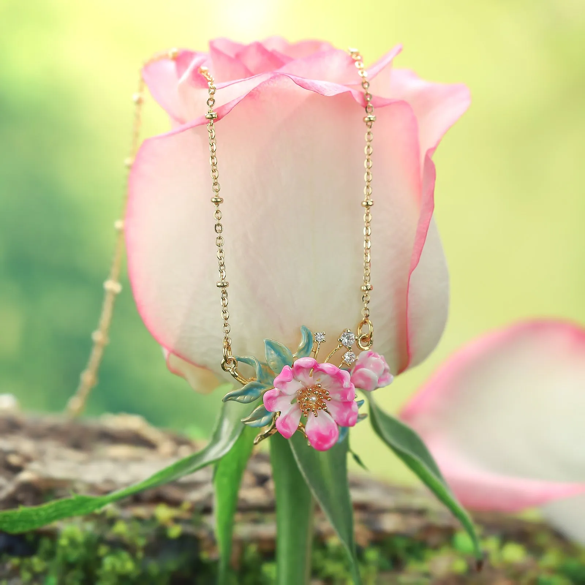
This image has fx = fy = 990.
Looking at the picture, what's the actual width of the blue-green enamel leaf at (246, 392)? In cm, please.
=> 0.4
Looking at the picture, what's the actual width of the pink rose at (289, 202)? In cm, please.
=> 8.6
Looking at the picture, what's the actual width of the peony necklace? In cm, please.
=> 3.4
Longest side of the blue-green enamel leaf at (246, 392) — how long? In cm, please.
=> 1.0
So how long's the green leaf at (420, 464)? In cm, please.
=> 5.0
